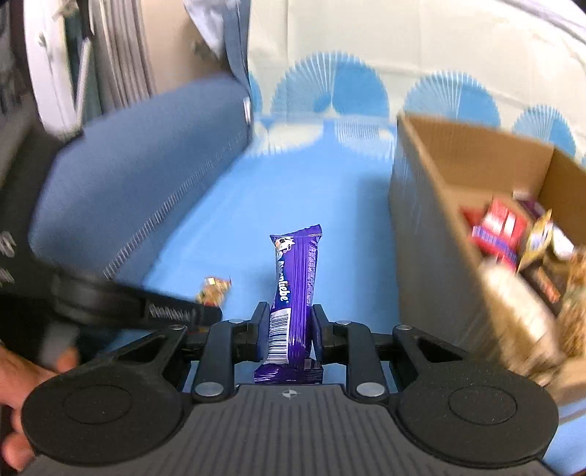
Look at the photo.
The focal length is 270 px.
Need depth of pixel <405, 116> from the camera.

Pixel <405, 116> sits about 0.300 m away.

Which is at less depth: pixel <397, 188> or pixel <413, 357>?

The nearer one is pixel <413, 357>.

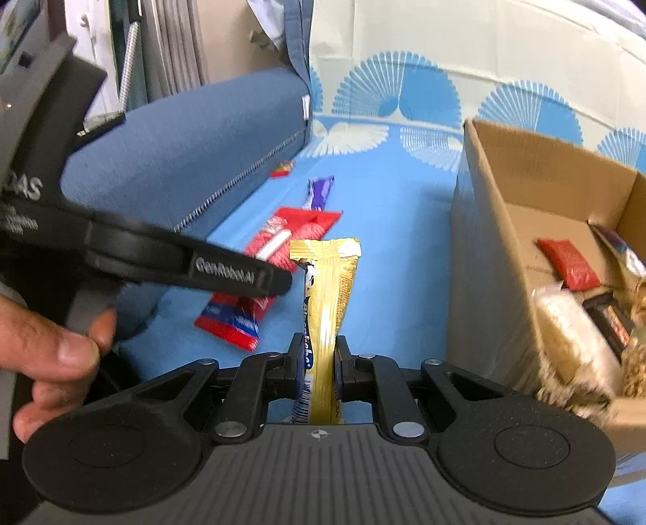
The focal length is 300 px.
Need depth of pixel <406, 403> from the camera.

Pixel <406, 403> sits about 0.066 m away.

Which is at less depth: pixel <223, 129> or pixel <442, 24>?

The nearer one is pixel <223, 129>.

